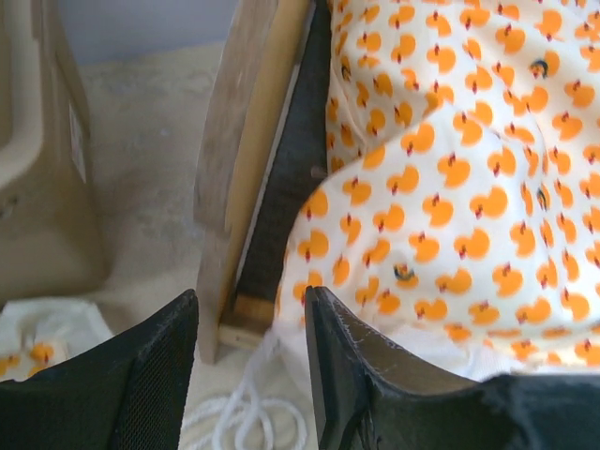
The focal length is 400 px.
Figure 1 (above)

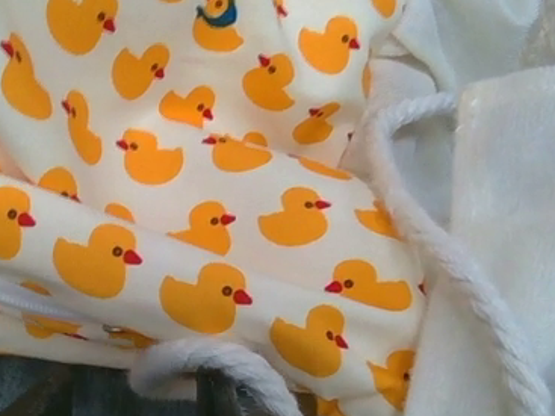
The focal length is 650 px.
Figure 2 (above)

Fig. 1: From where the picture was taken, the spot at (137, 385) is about 0.07 m away.
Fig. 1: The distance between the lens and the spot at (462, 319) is 0.21 m.
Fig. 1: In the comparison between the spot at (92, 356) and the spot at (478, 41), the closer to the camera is the spot at (92, 356).
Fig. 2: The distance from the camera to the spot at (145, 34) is 0.15 m.
